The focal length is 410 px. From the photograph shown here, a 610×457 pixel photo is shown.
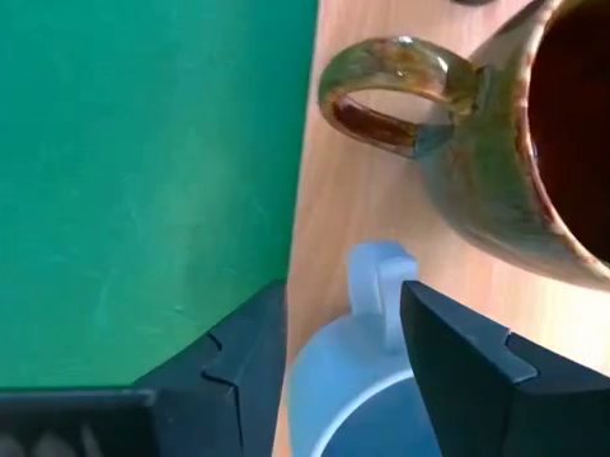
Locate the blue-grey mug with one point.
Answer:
(348, 390)

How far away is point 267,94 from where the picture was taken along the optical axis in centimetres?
24.8

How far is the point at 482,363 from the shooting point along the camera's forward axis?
0.219 feet

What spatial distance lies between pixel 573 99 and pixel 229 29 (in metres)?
0.186

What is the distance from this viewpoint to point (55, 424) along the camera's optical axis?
0.115 ft

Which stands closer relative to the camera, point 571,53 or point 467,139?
point 467,139

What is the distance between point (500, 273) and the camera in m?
0.222

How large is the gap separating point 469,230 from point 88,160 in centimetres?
20.8

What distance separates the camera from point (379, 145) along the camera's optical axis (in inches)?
6.96

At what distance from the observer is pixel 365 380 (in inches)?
5.16

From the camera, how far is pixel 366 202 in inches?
8.37

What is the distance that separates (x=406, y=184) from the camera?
0.704 feet

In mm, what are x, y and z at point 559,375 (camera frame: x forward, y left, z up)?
(60, -38, -22)

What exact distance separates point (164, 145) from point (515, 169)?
0.642 ft

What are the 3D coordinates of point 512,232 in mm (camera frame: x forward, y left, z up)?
(118, -60, -1)

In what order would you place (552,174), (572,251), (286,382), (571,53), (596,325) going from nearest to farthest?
(572,251)
(571,53)
(552,174)
(286,382)
(596,325)

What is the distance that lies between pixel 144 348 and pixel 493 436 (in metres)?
0.222

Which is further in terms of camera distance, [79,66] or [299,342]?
[79,66]
